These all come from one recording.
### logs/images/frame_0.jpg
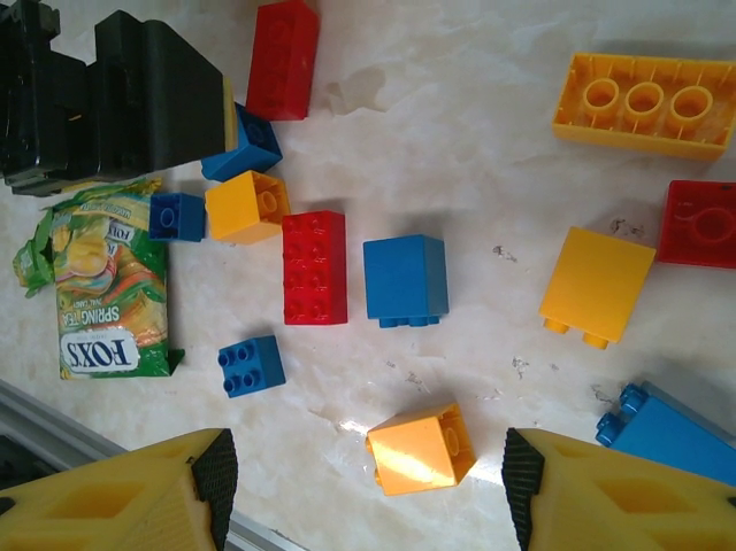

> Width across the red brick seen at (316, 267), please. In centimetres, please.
My estimate is 3.6cm.
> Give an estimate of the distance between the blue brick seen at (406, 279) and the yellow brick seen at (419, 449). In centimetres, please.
They're about 7.9cm apart.
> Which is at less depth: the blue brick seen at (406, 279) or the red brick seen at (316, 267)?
It's the blue brick.
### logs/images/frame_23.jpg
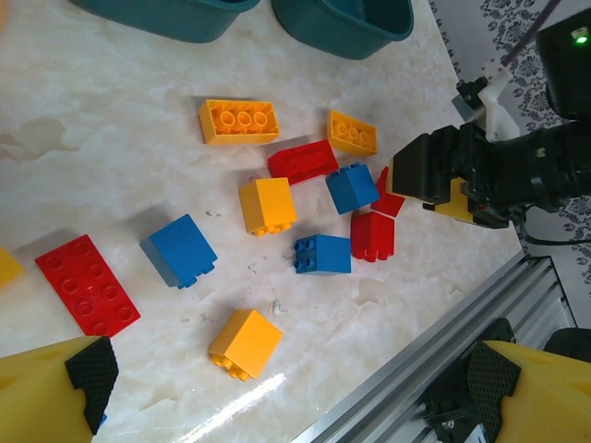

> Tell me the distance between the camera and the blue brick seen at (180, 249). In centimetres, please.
Roughly 24.4cm.
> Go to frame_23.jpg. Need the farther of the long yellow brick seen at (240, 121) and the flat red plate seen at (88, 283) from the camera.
The long yellow brick lies farther out.
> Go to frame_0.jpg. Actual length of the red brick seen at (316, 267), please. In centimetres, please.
6.3cm end to end.
